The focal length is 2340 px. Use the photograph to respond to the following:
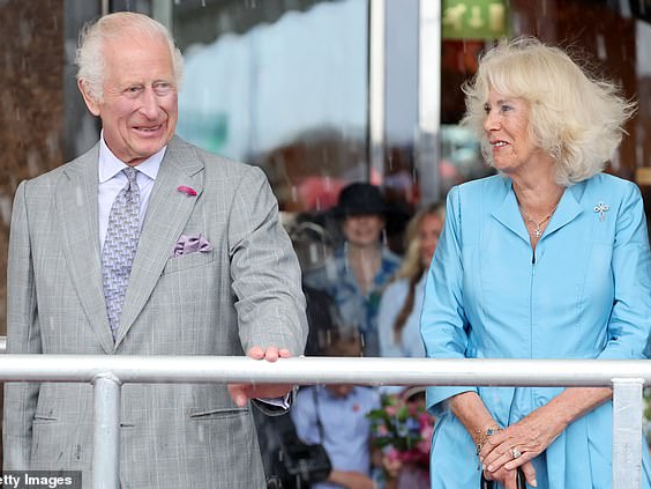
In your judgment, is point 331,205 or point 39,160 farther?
point 331,205

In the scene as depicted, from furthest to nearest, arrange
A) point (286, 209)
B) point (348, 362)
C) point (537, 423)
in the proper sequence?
point (286, 209)
point (537, 423)
point (348, 362)

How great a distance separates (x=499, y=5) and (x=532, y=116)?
9.83 meters

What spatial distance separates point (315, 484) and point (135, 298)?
4.81 m

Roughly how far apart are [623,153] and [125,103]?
402 inches

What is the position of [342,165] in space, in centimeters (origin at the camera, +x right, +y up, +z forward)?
(11, 51, 1532)

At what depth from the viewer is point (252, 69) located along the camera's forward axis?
48.1 ft

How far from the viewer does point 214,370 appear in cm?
451

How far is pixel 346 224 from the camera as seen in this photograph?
494 inches

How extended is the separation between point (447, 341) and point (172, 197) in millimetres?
781

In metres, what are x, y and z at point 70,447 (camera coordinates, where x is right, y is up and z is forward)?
(-0.61, -0.48, 5.58)

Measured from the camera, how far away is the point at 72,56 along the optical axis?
1117 cm

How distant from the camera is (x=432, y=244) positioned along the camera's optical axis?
1151 centimetres

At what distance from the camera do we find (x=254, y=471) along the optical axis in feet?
19.1

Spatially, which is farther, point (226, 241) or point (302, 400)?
point (302, 400)

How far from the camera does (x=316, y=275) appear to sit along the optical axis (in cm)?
1288

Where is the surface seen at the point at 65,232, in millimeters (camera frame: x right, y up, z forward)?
(-642, 28, 5781)

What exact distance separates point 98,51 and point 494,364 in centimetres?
180

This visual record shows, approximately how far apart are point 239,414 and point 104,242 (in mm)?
538

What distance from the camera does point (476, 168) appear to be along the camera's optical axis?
15.7 m

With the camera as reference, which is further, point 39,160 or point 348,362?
point 39,160

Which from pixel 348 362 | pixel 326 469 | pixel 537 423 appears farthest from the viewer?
pixel 326 469

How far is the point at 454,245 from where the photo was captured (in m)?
6.08
